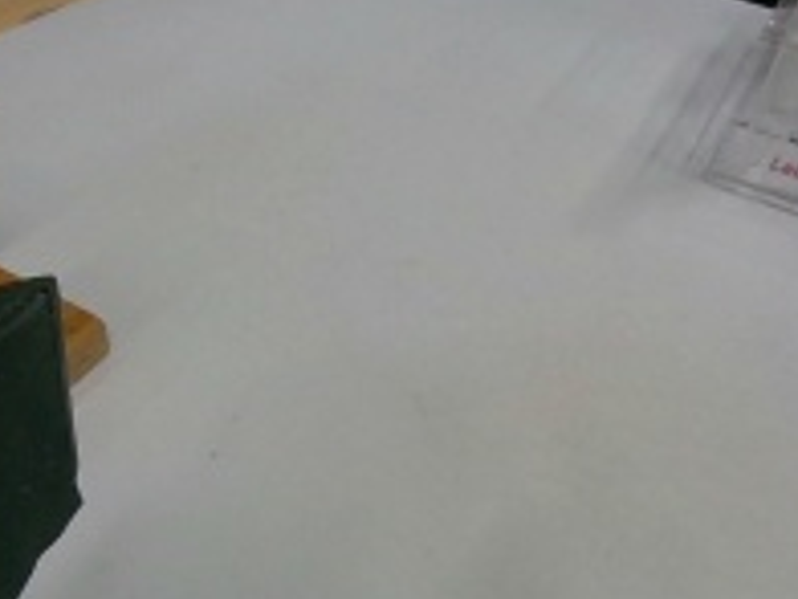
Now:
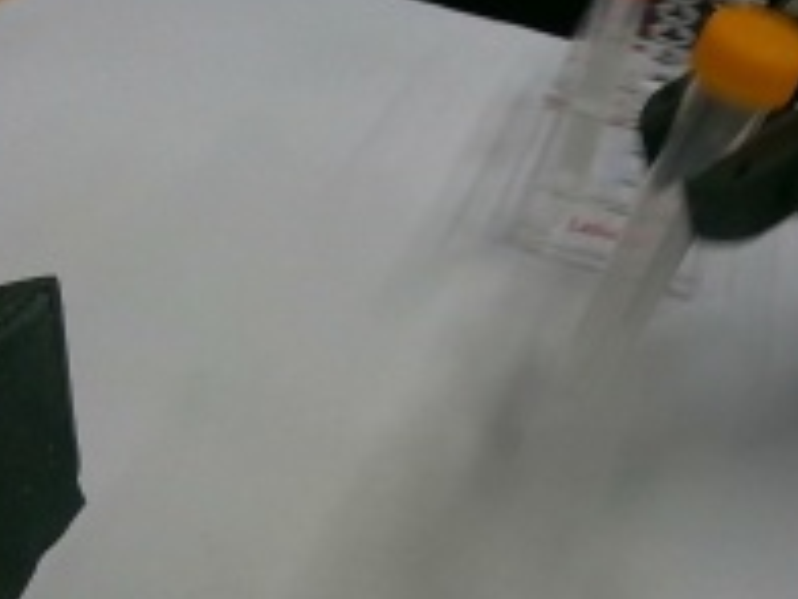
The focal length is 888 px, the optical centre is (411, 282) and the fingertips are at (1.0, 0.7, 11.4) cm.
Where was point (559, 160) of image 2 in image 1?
[767, 96]
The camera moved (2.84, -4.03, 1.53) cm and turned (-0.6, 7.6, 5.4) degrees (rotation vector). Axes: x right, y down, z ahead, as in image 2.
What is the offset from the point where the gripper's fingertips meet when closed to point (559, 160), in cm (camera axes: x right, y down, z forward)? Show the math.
In image 1: (767, 96)
Lens distortion: small
With the camera's turn undone = (767, 96) rotated by (0.6, -7.6, -5.4) degrees = (619, 68)
Parallax in y = 68 − 160 = -92 px
Pixels from centre = 68 − 282 = -214 px
Depth = (focal length × move down − pixels from centre × move ahead) / parallax = (888 × (-4.03) − (-214) × 1.53) / (-92) = (-3578.64 − (-327.42)) / (-92) = -3251.22 / (-92) = 35.3 cm
Right of the camera = (x − centre x) × depth / focal length = (559 − 411) × 35.3 / 888 = 5.9 cm
Down from the camera = (y − centre y) × depth / focal length = (160 − 282) × 35.3 / 888 = -4.8 cm
Offset = (right, down, depth) − fingertips = (5.9, -4.8, 35.3) − (1.0, 0.7, 11.4) = (4.9, -5.5, 23.9) cm
Between the fingers? no
